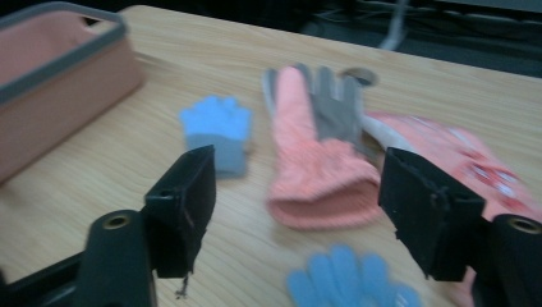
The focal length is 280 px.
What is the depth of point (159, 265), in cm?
7.1
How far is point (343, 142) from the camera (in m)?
0.249
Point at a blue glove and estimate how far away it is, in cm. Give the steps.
Pixel: (215, 120)
Endpoints: (185, 134), (248, 139)
Size in pixels = sqrt((248 - 185)^2 + (139 - 134)^2) = 63 px
True size ≈ 7.2 cm
Distance = focal length * true size / size in pixels = 280 * 7.2 / 63 = 32.0 cm
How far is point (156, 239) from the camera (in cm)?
6.9
